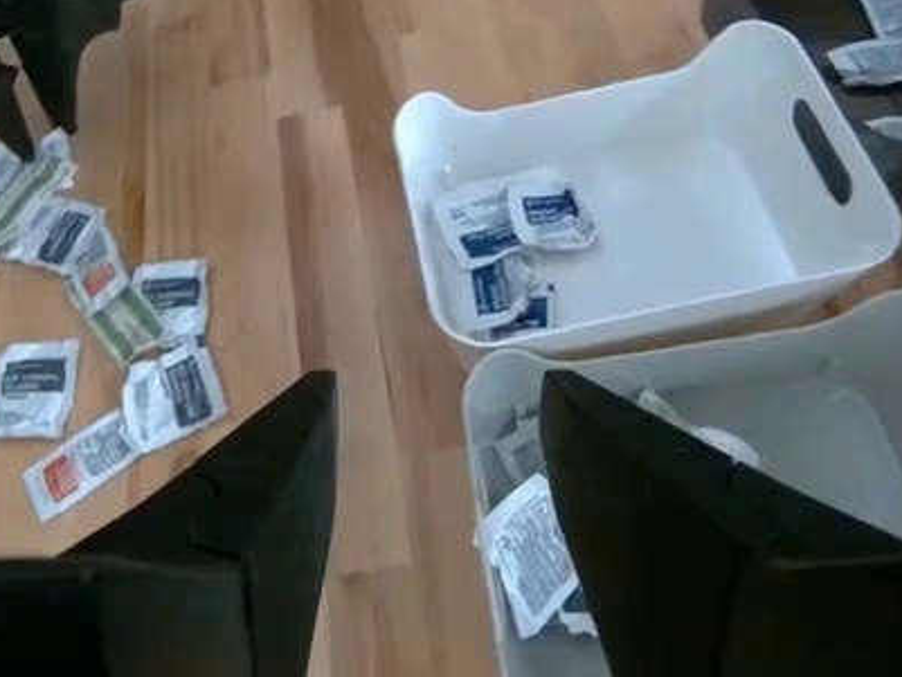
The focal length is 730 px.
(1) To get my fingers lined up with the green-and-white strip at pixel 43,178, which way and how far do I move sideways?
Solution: Left 23.1 centimeters.
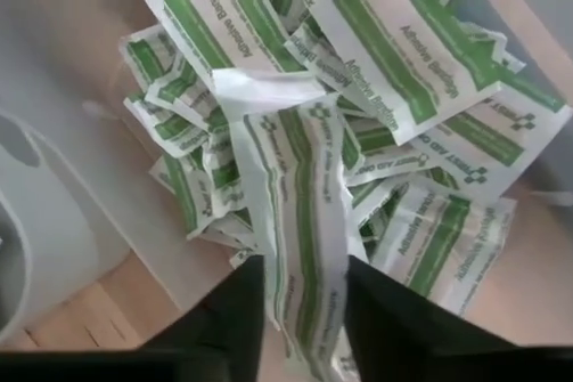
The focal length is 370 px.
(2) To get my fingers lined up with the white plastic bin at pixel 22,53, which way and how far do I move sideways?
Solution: Left 12.3 centimeters.
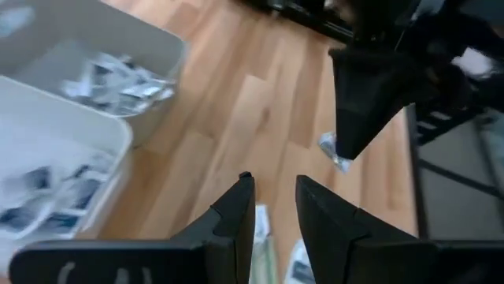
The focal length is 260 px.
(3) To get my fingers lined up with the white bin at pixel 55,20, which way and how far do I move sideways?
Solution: Left 27.3 centimeters.
